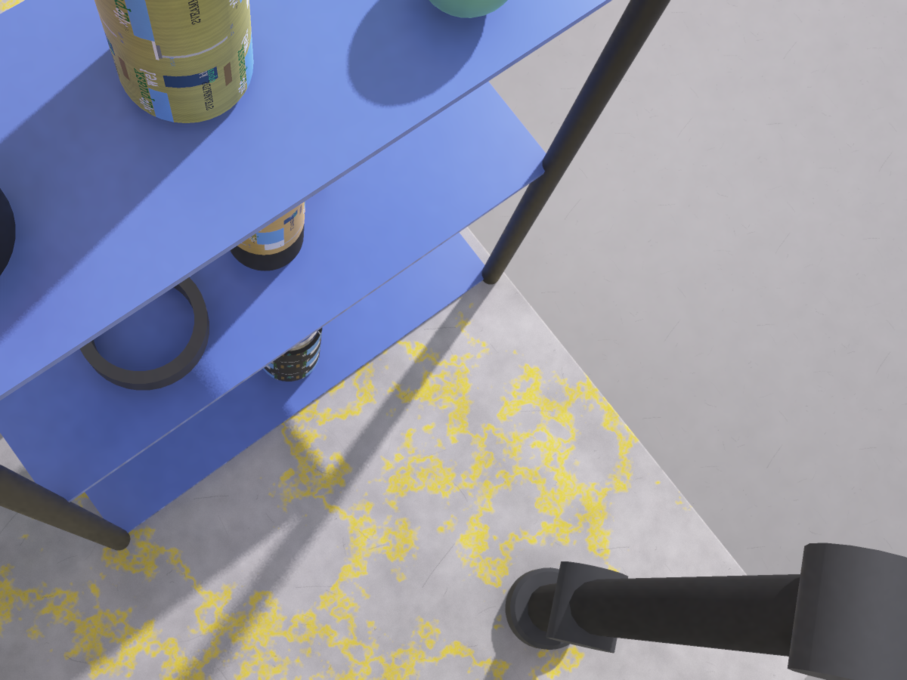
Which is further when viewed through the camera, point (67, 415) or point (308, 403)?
point (308, 403)

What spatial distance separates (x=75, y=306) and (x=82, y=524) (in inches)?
14.60

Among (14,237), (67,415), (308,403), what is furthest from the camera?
(308,403)

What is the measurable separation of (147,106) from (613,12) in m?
1.610

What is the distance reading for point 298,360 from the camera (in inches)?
41.48

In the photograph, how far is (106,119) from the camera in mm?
553

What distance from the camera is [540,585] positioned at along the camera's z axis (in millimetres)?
1101

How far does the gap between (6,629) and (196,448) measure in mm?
243

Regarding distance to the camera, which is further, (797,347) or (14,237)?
(797,347)

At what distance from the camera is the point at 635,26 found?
0.682m

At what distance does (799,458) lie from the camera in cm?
185.9

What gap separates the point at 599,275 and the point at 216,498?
0.954 metres

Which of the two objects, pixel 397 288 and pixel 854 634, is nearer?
pixel 854 634

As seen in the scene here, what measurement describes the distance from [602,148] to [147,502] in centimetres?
113.5

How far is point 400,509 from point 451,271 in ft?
0.854

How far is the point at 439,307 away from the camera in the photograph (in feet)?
3.890

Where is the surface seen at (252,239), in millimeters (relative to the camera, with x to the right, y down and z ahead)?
(-142, -71, 786)

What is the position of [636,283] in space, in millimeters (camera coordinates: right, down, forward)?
(313, -96, 1894)

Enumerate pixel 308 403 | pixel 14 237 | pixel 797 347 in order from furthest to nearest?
pixel 797 347, pixel 308 403, pixel 14 237

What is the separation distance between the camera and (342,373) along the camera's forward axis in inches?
45.41

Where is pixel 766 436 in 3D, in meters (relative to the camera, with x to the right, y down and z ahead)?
(0.525, 0.161, 1.860)

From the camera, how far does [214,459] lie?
3.654ft

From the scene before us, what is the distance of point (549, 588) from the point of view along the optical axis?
3.427ft
